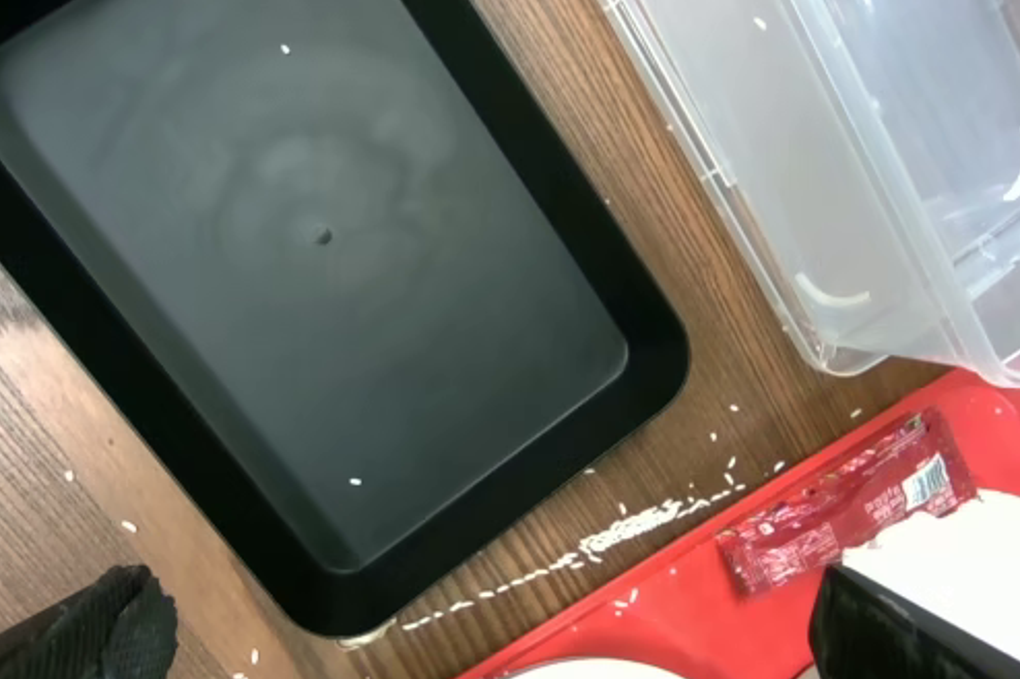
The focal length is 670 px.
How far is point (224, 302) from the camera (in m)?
0.275
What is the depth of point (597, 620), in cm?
31.1
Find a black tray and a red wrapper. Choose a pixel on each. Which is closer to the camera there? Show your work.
Black tray: at (323, 263), depth ≈ 28.1 cm
Red wrapper: at (901, 475), depth ≈ 31.9 cm
Comparison: 28.1 < 31.9
Closer to the camera: black tray
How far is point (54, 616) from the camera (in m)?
0.075
